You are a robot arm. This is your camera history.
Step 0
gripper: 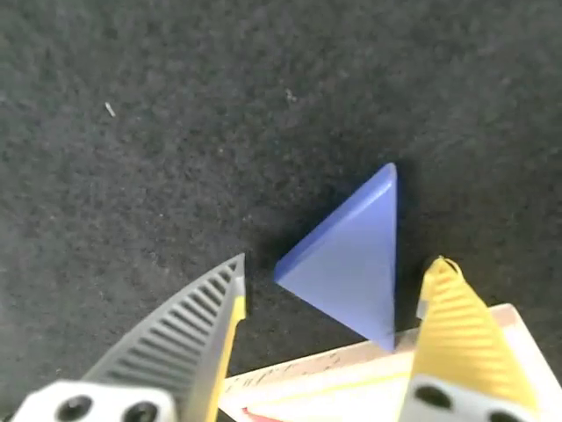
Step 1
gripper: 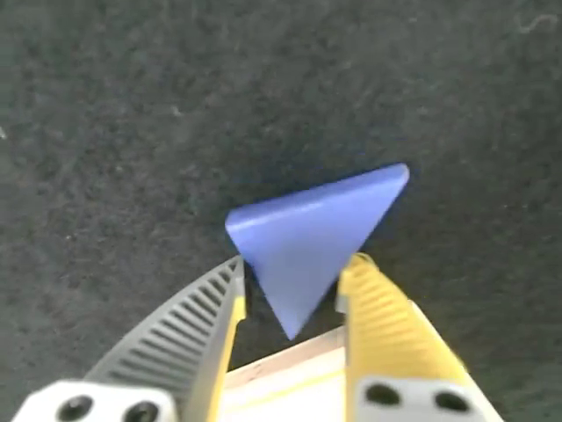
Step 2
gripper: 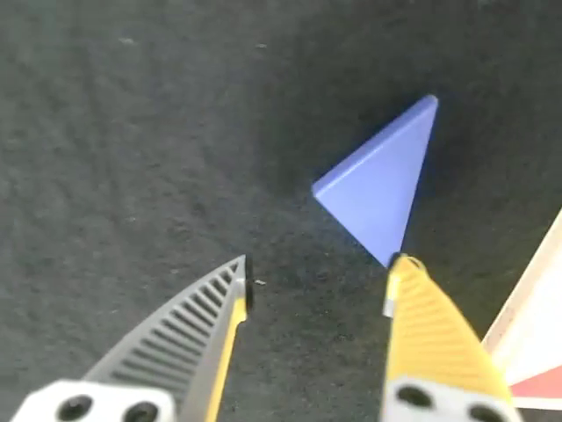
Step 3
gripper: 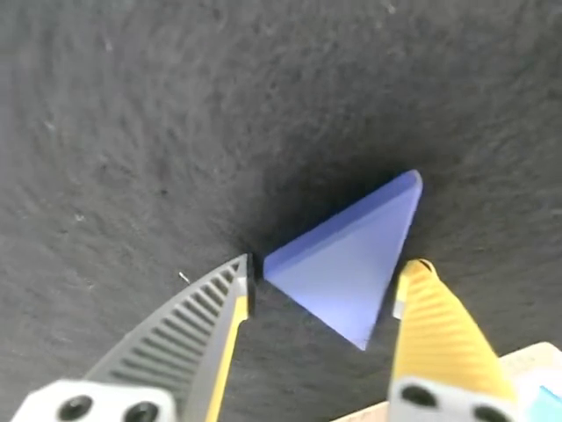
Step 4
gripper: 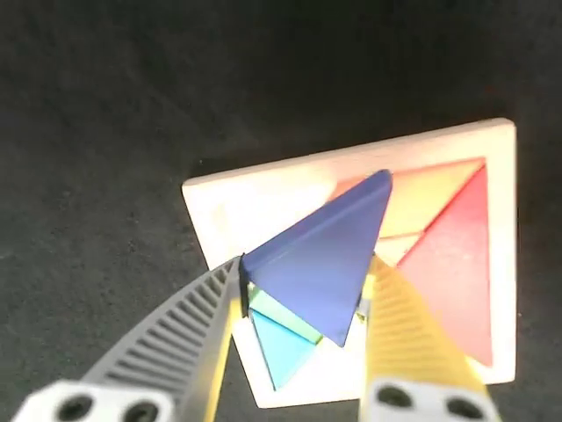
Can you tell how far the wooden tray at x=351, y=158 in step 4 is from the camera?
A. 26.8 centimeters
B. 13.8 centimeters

B.

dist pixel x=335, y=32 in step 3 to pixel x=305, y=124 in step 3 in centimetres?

2.1 centimeters

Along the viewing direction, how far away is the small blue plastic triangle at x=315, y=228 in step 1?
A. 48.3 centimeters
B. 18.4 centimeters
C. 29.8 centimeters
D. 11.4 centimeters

D.

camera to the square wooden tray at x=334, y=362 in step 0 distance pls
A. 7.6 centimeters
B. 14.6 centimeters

B.

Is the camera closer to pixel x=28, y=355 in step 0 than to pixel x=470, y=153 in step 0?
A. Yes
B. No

B.

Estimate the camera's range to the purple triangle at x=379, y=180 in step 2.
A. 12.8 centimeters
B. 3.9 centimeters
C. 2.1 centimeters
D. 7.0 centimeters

A.

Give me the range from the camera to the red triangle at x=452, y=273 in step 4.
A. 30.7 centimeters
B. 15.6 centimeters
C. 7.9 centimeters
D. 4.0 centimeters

B.

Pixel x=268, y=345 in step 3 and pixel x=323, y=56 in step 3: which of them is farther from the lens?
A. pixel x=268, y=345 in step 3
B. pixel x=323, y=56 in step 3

A.

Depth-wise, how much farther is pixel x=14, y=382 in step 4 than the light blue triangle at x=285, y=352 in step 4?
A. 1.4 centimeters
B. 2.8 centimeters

B.

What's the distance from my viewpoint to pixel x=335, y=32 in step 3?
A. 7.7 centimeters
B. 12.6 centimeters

A.

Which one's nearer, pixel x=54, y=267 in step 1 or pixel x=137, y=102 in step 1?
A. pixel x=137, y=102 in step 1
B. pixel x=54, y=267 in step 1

A.

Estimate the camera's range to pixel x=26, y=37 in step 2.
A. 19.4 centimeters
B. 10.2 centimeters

B.

